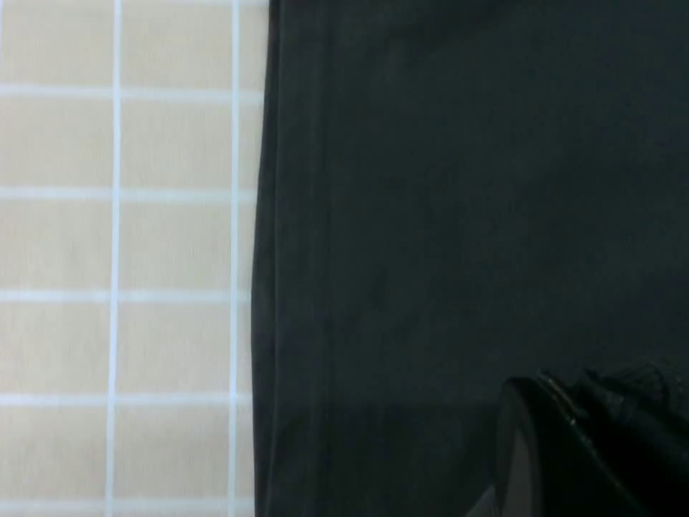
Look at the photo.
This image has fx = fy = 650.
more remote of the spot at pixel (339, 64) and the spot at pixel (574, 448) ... spot at pixel (339, 64)
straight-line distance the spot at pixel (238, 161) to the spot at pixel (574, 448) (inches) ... 7.9
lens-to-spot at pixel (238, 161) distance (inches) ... 10.5
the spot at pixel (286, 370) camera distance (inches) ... 10.1
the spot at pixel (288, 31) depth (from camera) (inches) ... 10.5
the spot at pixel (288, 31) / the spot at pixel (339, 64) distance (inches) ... 1.0
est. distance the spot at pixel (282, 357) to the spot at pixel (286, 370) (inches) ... 0.2
